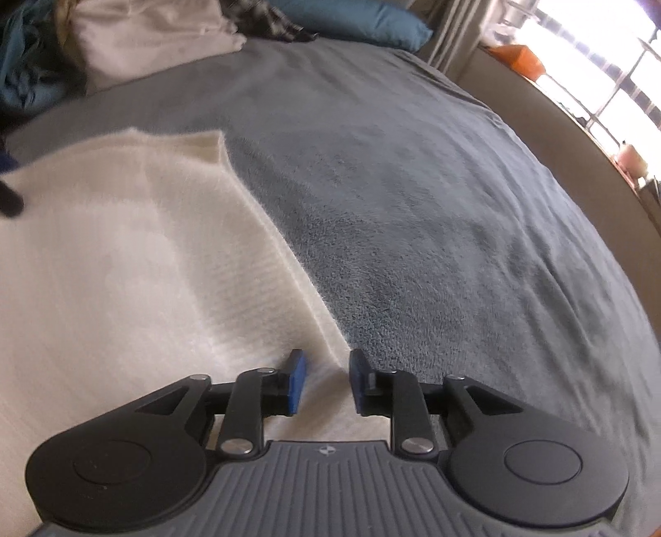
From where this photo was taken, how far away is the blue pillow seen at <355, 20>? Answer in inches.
25.0 in

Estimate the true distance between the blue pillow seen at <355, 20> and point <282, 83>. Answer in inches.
19.6 in

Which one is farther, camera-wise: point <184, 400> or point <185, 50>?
Point <185, 50>

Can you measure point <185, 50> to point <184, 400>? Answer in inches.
20.6 in

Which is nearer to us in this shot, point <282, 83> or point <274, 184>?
Point <274, 184>

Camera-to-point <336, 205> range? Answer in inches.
10.1 in

